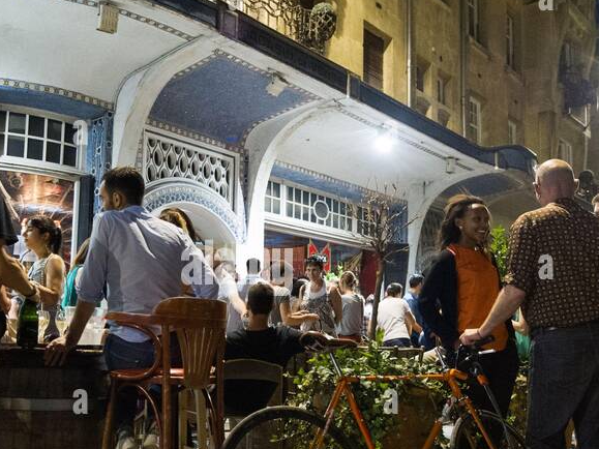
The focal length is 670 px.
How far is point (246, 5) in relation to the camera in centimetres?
1326

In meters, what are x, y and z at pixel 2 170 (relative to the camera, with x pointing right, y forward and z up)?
(-4.26, 9.37, 0.77)

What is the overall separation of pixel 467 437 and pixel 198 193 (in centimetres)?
825

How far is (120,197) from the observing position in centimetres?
407

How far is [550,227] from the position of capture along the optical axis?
386cm

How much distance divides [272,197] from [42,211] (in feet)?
18.7

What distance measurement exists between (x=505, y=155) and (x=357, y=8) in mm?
5007

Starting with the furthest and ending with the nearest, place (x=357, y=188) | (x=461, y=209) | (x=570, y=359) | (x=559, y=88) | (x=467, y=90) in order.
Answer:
(x=559, y=88) → (x=467, y=90) → (x=357, y=188) → (x=461, y=209) → (x=570, y=359)

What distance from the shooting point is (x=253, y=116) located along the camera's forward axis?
12.2 metres

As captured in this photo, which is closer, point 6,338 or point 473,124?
point 6,338

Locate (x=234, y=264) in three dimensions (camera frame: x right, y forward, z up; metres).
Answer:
(-1.23, 12.34, -0.76)

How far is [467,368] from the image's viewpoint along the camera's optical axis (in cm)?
399

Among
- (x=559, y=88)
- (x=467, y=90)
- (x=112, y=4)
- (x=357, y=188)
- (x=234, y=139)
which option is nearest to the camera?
(x=112, y=4)

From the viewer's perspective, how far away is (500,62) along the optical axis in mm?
23205

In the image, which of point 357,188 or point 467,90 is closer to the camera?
point 357,188

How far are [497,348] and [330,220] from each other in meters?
11.6

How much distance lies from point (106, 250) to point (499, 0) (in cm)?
2220

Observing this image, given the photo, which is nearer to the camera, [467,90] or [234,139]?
[234,139]

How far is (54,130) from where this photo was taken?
1020cm

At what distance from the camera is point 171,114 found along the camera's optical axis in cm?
1131

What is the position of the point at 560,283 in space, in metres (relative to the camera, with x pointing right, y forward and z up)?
(1.39, 3.73, -0.34)

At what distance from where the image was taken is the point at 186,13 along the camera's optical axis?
9.17 meters

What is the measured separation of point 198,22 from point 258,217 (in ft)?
14.4
